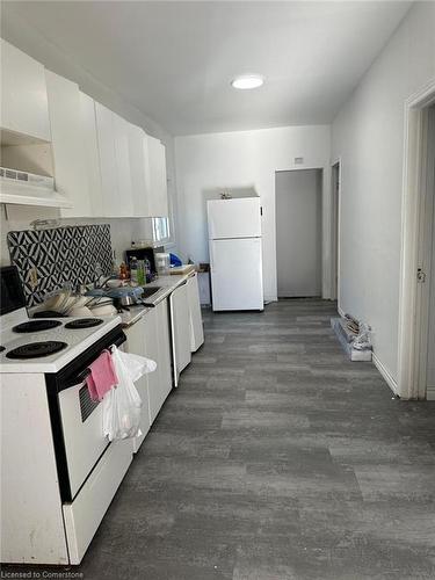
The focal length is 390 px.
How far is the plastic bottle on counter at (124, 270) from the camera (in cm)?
348.4
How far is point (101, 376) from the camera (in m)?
1.69
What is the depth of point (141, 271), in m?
3.46
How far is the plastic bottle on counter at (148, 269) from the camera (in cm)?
371.3
